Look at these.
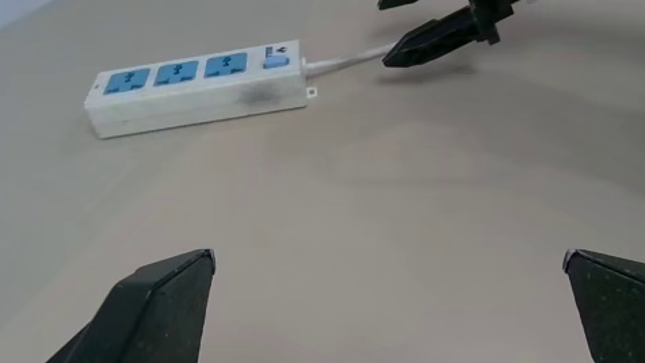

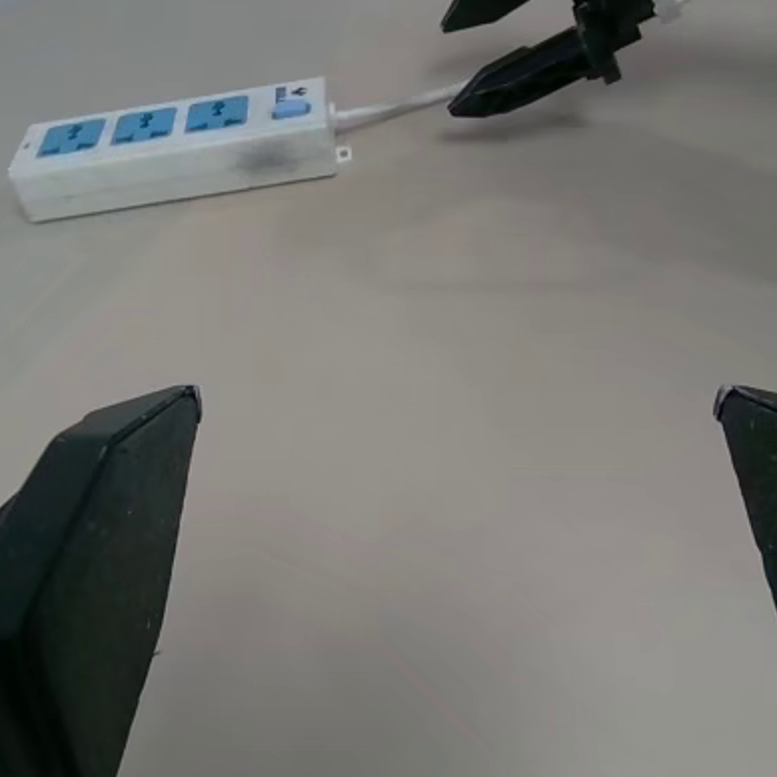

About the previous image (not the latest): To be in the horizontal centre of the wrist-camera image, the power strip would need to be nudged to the right.
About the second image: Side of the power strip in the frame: left.
